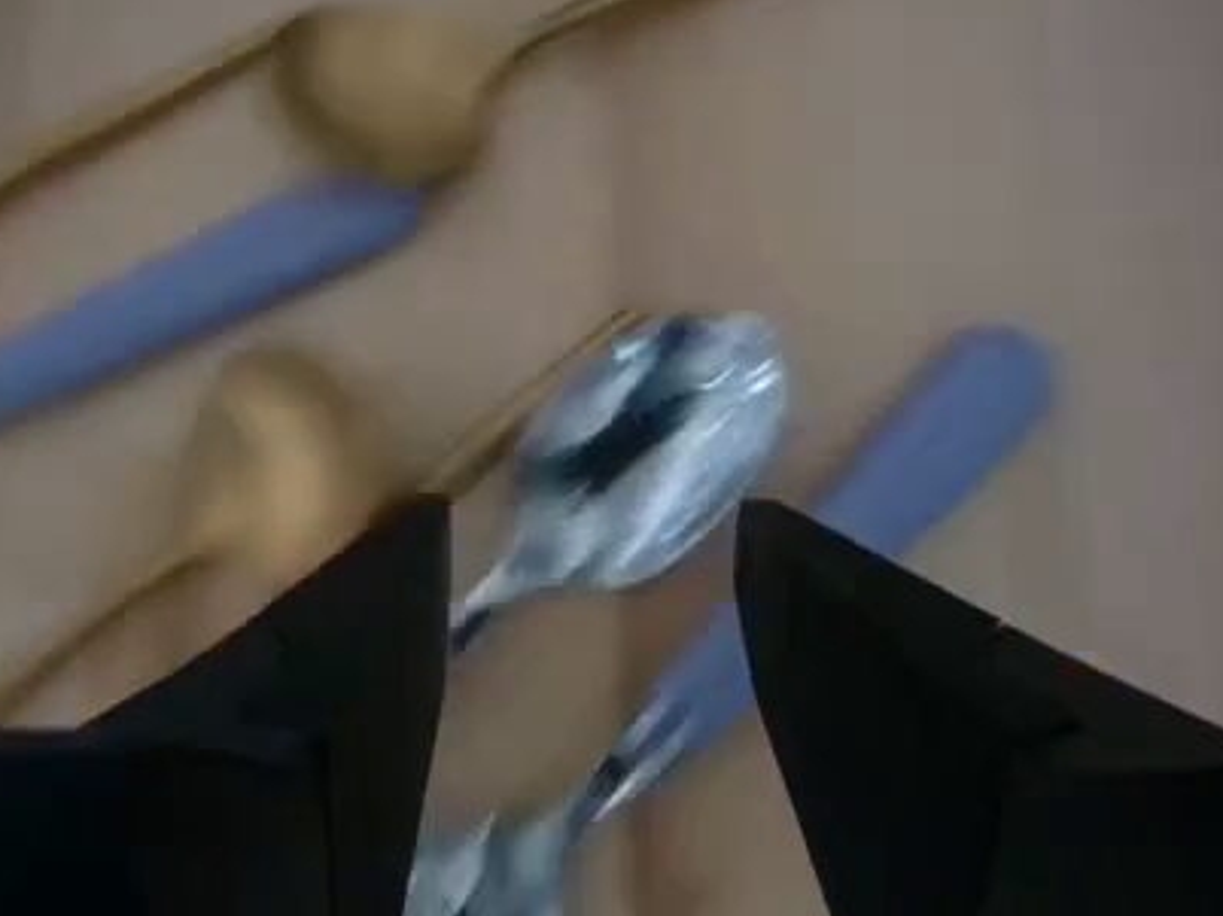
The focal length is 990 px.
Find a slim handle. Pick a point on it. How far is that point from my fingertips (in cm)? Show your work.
Where the fingertips would meet: at (612, 552), depth ≈ 11.0 cm
Slim handle: at (320, 229), depth ≈ 17.7 cm
Forward = object depth - fingertip depth = 17.7 - 11.0 = 6.7 cm
Right of the fingertips ≈ -4.6 cm
Down from the fingertips ≈ -4.6 cm
Total distance = sqrt(forward^2 + right^2 + down^2) = sqrt(6.7^2 + (-4.6)^2 + (-4.6)^2) = 9.3 cm
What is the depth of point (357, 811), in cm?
6.6
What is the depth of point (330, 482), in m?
0.160
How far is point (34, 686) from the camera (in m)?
0.173
